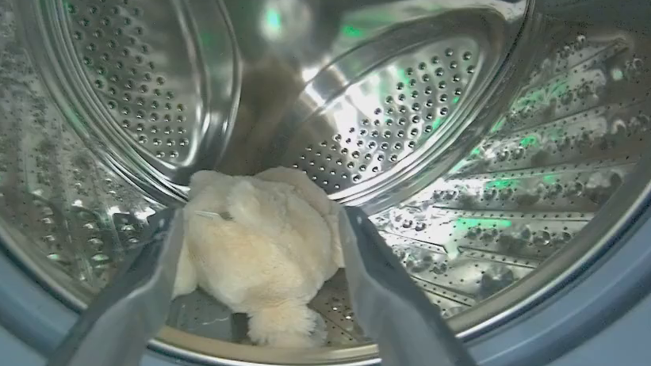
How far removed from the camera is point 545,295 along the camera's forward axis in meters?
0.217

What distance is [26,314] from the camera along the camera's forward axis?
0.455 feet

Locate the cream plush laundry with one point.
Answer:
[260, 261]

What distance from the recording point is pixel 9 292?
0.137 metres

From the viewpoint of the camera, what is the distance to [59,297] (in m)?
0.159

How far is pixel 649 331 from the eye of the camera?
17.4 cm

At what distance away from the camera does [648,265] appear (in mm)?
190
